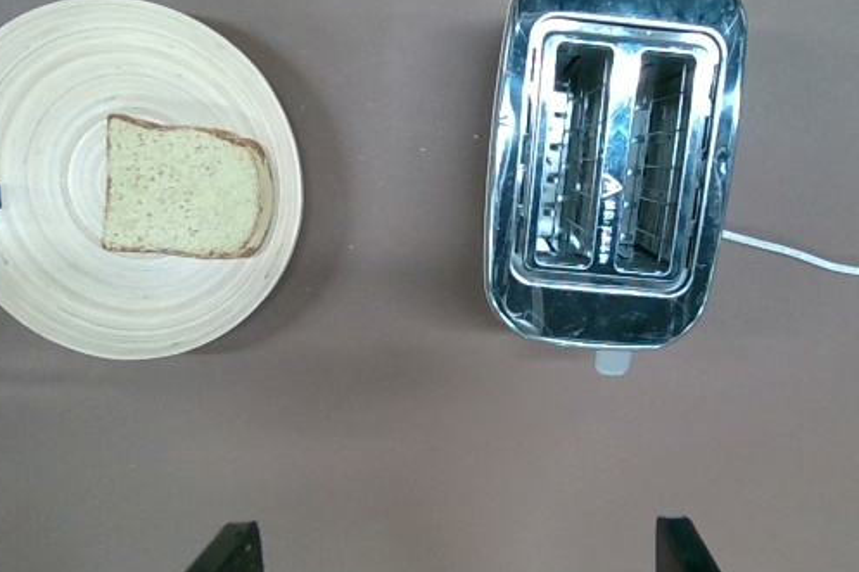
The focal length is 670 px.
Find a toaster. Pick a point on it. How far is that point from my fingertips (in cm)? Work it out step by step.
Where the fingertips would meet: pixel (459, 531), depth ~ 16.4 cm
Toaster: pixel (621, 149), depth ~ 42.5 cm
Forward = object depth - fingertip depth = 42.5 - 16.4 = 26.1 cm
Right of the fingertips ~ 8.5 cm
Down from the fingertips ~ -14.8 cm
Distance = sqrt(forward**2 + right**2 + down**2) = sqrt(26.1**2 + 8.5**2 + (-14.8)**2) = 31.2 cm
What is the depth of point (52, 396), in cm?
63.4
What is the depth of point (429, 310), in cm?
62.3
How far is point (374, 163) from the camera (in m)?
0.597
